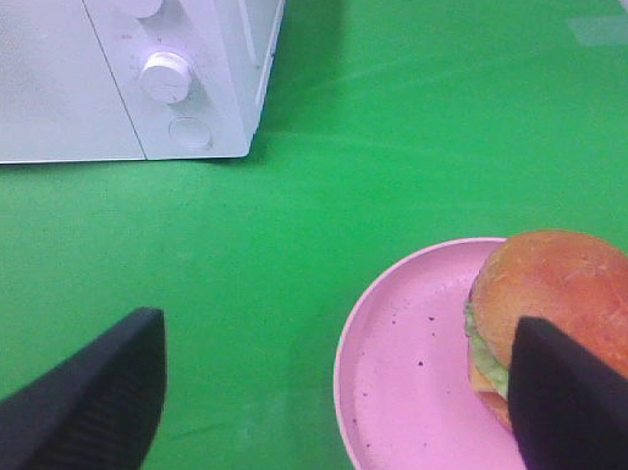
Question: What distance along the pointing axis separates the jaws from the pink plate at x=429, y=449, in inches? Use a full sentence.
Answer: Along the tool axis, the pink plate at x=429, y=449 sits beyond the tool tip by 7.3 inches.

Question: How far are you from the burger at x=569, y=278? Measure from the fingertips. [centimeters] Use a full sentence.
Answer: The Euclidean distance from the gripper fingertips to the burger at x=569, y=278 is 22.8 centimeters.

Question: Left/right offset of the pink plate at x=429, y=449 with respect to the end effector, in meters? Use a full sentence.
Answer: In the left-right direction, the pink plate at x=429, y=449 is displaced from the claw by 0.054 meters to the right.

